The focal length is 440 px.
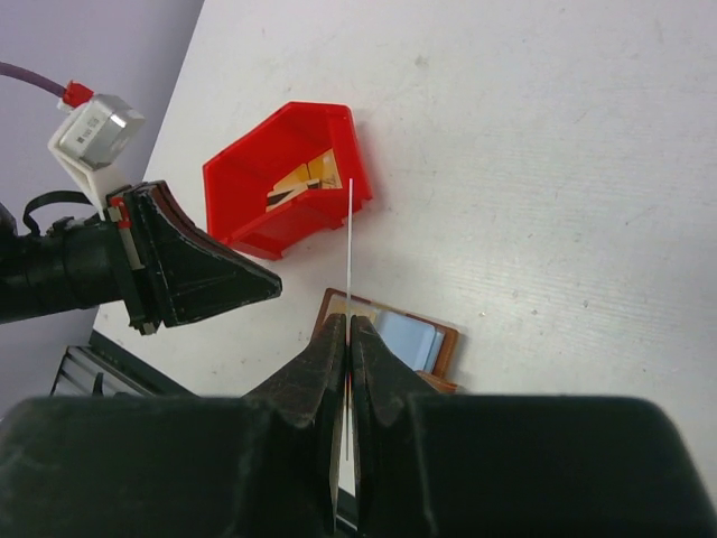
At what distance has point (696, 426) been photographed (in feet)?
0.925

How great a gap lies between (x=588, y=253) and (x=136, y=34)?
0.792 meters

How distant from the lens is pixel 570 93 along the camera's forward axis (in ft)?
1.232

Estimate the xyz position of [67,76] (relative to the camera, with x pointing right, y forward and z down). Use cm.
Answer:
(-44.9, 67.9, -29.7)

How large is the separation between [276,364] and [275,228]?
5.99 inches

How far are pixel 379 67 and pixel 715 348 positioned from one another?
41.3cm

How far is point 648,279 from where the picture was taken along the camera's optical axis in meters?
0.315

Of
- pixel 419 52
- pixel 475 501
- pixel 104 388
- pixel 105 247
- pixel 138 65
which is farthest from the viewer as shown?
pixel 138 65

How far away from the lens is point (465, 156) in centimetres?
41.8

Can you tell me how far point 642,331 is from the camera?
30.9 cm

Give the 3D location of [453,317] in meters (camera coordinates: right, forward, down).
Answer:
(0.085, 0.389, 0.044)

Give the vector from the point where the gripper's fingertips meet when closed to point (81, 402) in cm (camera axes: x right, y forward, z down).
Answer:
(-1.8, -11.6, -0.8)

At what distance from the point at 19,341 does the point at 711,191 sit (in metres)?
0.891

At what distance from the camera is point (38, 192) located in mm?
678

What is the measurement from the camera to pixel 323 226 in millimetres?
487

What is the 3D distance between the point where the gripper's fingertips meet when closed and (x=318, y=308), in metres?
0.326

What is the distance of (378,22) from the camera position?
52.1 centimetres

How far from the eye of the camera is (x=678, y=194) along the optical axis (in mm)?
316

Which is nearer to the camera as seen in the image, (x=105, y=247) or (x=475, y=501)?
(x=475, y=501)

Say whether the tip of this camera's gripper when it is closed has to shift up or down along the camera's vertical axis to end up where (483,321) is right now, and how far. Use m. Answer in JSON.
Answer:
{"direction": "down", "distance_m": 0.027}

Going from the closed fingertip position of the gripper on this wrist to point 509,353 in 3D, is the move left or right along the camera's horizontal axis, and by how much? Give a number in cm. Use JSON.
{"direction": "right", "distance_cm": 12.7}

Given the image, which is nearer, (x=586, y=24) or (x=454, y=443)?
(x=454, y=443)

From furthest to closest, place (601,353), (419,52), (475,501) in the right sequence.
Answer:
(419,52) > (601,353) > (475,501)

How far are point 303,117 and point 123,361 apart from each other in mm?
459

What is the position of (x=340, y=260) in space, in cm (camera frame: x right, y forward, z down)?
(-1.7, 47.2, -0.7)

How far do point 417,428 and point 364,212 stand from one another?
1.432 ft
